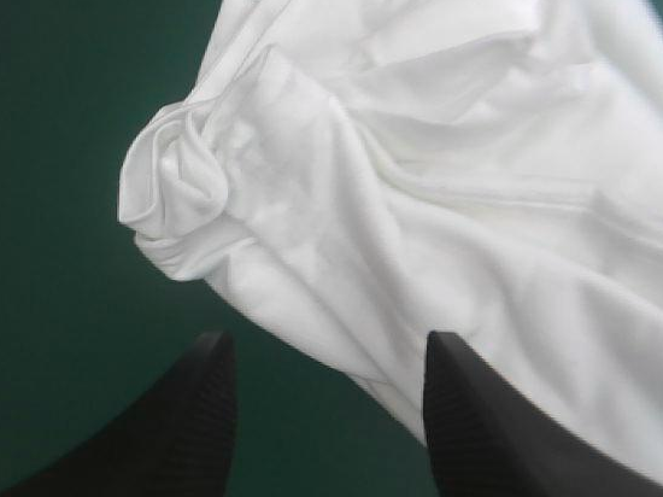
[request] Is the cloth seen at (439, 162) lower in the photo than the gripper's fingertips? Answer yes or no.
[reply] no
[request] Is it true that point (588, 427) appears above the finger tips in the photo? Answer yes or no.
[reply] no
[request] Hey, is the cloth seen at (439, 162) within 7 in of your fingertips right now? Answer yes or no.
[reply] yes
